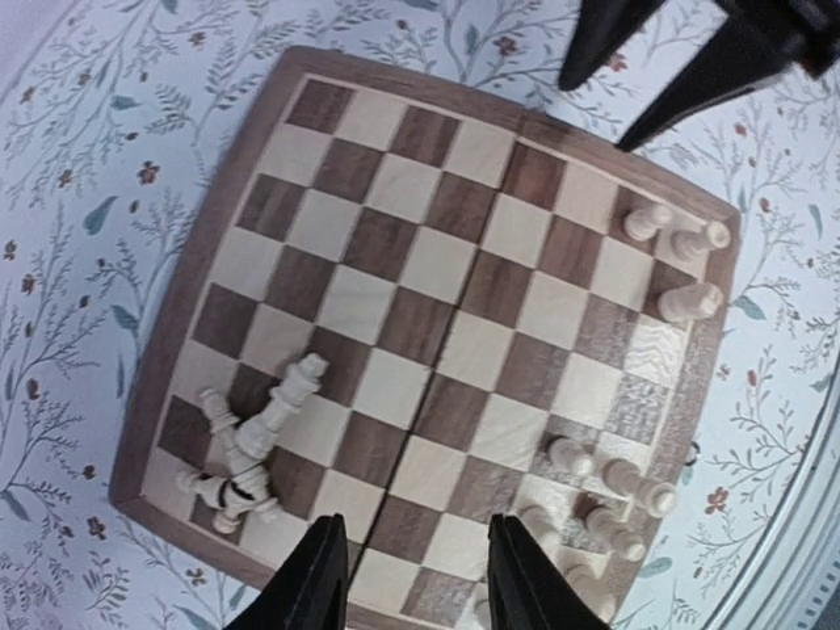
Q: Report the board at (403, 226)'s offset above or below the gripper's aim line in the gripper frame.
A: Up 3.2 cm
Q: Report the pawn at (643, 222)'s offset above or below the gripper's aim line in the gripper frame.
A: Up 4.1 cm
Q: The board is how far from the camera?
A: 21.0 cm
Q: The pawn at (643, 222) sideways from the fingers: how far?
A: Right 10.9 cm
Q: side-to-side offset of the board from fingertips
A: Left 0.7 cm
Q: How far in front of the end effector tip, along its axis, is the pawn at (643, 222)?
A: 13.3 cm
